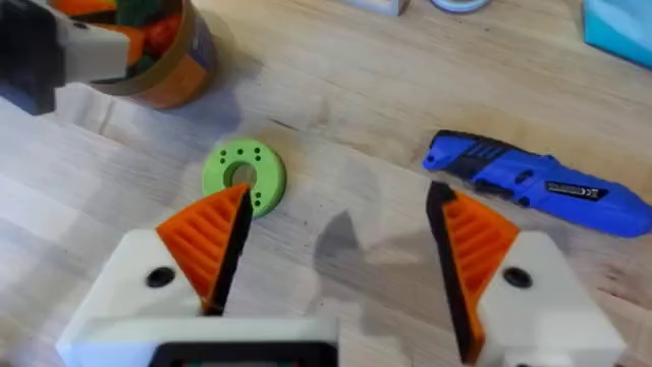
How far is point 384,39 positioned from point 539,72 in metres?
0.169

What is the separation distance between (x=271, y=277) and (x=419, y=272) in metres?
0.153

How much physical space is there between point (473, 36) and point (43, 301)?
571 mm

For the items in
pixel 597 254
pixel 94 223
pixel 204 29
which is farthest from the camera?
pixel 94 223

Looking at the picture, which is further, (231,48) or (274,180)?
(231,48)

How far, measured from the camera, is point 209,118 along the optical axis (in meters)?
0.437

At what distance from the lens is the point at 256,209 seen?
0.389 meters

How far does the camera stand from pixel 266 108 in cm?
42.9

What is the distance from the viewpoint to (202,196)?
42.0 centimetres

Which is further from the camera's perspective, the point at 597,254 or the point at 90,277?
the point at 90,277

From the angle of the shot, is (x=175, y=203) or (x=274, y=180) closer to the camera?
(x=274, y=180)

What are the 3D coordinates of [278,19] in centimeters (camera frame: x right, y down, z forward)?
(-6.3, -19.0, 44.7)

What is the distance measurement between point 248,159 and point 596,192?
1.081 ft

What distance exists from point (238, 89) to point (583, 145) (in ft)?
1.229

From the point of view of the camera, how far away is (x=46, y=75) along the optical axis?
9.60 inches

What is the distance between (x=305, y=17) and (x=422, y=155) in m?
0.215

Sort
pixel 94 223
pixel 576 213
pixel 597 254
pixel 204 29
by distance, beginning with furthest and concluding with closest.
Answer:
pixel 94 223 > pixel 204 29 > pixel 597 254 > pixel 576 213

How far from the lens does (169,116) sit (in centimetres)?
44.5

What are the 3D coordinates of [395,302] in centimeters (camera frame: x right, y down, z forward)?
(6.5, 12.5, 37.3)

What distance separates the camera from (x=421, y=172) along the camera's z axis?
39.2 cm

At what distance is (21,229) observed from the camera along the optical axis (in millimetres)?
446

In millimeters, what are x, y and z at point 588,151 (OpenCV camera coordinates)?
(258, -26, 373)

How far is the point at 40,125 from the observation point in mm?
468
